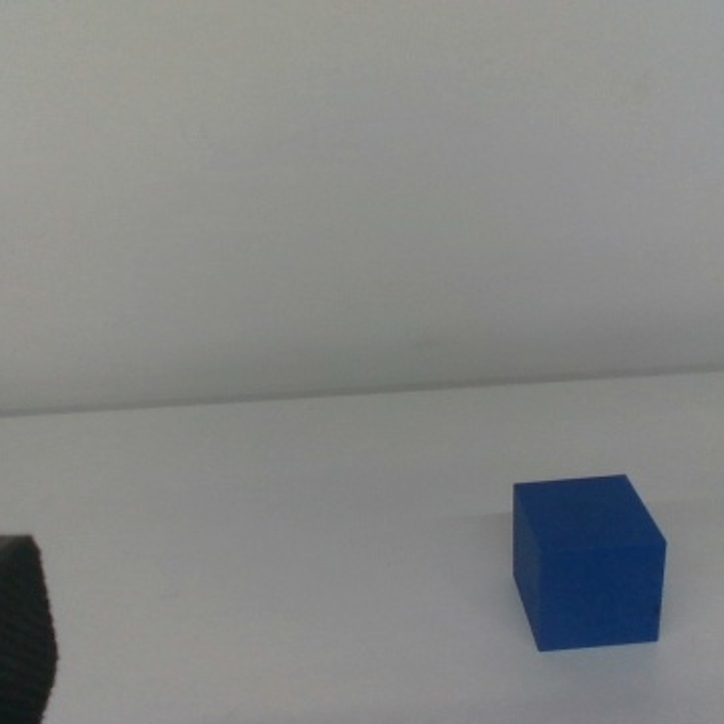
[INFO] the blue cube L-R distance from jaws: Right 0.08 metres
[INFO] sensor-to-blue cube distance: 0.36 metres
